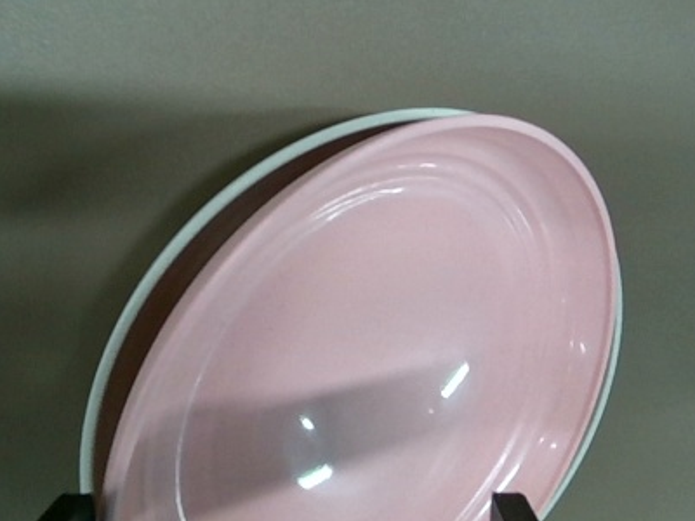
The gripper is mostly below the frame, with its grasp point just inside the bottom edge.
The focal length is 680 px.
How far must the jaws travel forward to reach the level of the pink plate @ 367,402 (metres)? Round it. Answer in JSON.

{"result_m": 0.05}

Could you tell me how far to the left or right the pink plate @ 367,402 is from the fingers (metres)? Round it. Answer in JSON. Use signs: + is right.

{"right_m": 0.02}

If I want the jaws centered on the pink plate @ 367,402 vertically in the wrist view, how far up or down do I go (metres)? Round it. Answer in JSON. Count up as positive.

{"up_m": 0.01}

